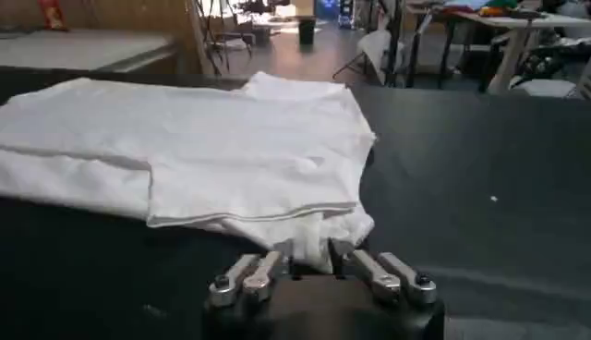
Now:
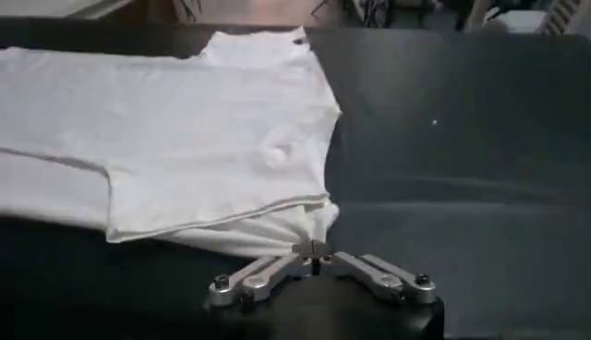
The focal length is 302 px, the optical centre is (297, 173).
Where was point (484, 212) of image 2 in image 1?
out of view
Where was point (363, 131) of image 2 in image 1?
[402, 204]
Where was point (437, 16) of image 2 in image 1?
[456, 81]
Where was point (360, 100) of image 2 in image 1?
[395, 164]
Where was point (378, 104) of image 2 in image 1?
[418, 170]
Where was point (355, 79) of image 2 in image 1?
[388, 139]
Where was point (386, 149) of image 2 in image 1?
[436, 231]
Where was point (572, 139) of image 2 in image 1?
out of view
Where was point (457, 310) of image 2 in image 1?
out of view
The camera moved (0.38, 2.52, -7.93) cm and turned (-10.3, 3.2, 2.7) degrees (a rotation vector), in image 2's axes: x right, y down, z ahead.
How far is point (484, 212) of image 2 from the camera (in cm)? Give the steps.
In image 1: out of view, so can't triangulate
Estimated depth ≈ 28.2 cm
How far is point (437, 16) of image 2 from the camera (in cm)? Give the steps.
In image 1: (456, 81)
Lens distortion: small
Without the rotation = (456, 81) rotated by (10.3, -3.2, -2.7) degrees = (440, 14)
Disparity in x = 440 − 437 = 3 px, too small to triangulate
Estimated depth ≈ 323.2 cm
